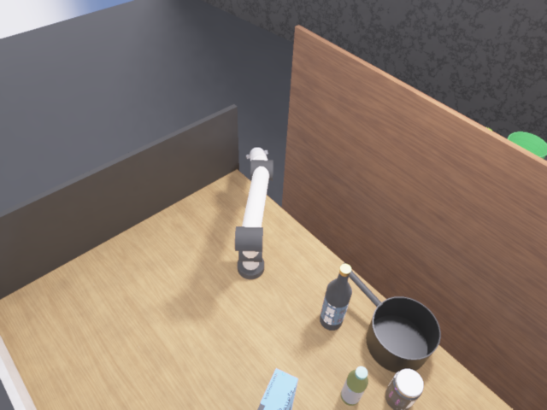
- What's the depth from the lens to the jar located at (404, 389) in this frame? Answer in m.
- 1.16 metres.
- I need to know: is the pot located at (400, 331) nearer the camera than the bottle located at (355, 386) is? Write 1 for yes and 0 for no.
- 0
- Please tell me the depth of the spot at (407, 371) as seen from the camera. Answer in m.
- 1.19 metres.
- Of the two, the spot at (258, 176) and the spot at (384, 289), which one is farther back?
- The spot at (384, 289).
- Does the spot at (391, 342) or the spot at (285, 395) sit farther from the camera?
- The spot at (391, 342).
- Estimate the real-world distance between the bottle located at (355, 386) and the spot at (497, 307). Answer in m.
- 0.70 metres.
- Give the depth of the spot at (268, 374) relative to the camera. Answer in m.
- 1.30 metres.
